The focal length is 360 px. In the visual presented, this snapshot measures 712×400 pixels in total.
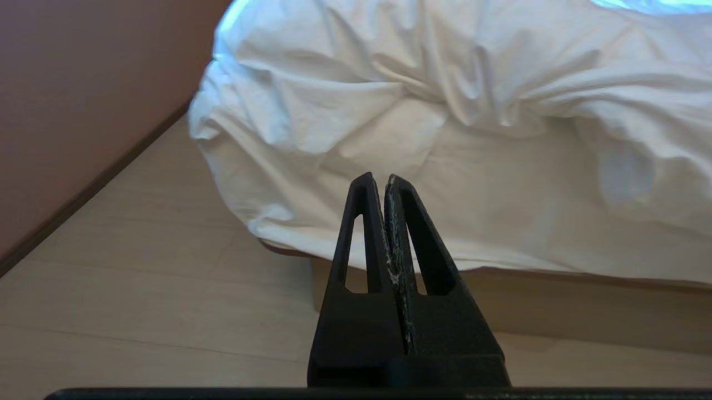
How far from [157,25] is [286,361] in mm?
1471

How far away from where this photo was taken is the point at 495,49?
40.9cm

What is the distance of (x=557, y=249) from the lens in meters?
0.561

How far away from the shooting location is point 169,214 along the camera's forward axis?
3.840 ft

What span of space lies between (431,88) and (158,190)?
1.133m

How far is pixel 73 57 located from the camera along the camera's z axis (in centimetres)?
113.4

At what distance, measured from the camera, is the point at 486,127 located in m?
0.473

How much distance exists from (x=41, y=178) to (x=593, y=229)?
1.408 meters

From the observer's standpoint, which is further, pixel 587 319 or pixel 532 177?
pixel 587 319

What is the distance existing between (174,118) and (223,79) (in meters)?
1.292

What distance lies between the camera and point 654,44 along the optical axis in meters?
0.356

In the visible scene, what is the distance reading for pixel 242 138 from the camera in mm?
552

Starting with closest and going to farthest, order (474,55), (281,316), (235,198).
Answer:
1. (474,55)
2. (235,198)
3. (281,316)

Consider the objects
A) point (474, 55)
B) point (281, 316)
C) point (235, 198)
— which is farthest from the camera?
point (281, 316)

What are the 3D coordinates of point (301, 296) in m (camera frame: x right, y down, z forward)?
(-0.144, 0.243, 0.923)

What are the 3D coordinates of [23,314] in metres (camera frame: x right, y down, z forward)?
(-0.831, 0.280, 0.888)

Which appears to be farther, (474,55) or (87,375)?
(87,375)

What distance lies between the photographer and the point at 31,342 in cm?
83.5

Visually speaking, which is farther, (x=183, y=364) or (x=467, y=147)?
(x=183, y=364)

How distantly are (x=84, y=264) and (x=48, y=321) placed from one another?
18.2 cm

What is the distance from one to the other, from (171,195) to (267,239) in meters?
0.780

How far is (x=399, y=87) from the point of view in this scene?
0.477m

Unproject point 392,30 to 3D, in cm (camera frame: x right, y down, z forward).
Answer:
(4.3, -21.5, 44.8)
